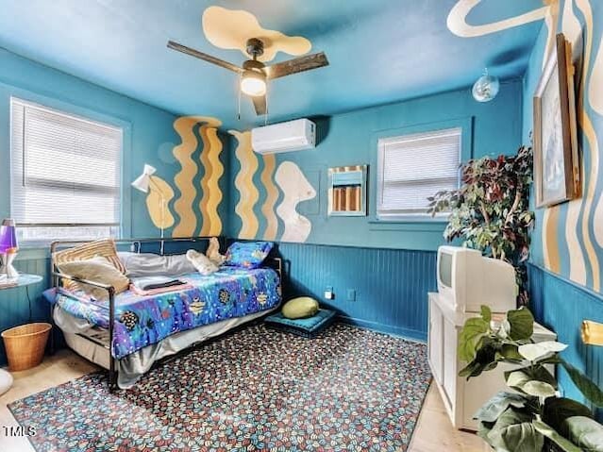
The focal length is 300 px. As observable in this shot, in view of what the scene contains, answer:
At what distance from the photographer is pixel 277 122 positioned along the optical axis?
3788 mm

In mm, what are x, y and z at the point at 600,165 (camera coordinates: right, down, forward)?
(1068, -216, 1064)

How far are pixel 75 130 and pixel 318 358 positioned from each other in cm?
299

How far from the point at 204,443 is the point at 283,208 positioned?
2722mm

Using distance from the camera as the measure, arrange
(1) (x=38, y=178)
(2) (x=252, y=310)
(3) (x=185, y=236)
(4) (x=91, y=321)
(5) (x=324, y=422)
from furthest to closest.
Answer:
(3) (x=185, y=236) > (2) (x=252, y=310) > (1) (x=38, y=178) > (4) (x=91, y=321) > (5) (x=324, y=422)

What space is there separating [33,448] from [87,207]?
2027mm

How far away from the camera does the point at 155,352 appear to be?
2.28m

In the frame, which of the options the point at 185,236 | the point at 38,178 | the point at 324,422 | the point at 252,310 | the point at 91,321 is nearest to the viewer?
the point at 324,422

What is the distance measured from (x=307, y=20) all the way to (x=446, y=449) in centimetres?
255

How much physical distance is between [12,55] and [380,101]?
317 cm

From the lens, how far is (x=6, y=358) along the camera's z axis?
7.59 feet

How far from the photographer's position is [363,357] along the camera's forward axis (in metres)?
2.57

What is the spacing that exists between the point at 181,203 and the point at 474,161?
3180 millimetres

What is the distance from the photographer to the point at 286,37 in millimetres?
2039

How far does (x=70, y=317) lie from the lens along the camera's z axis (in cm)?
230

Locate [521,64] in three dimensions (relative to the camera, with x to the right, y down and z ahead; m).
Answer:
(1.73, -1.27, 2.35)

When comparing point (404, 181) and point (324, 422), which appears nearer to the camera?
point (324, 422)

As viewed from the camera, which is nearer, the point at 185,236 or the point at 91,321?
the point at 91,321

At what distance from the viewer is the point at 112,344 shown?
6.50 feet

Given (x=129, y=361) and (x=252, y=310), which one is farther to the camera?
(x=252, y=310)

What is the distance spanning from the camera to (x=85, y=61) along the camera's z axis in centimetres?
238

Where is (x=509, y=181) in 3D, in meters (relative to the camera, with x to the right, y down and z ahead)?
(1.48, -0.32, 2.13)

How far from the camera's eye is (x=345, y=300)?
3.41 meters
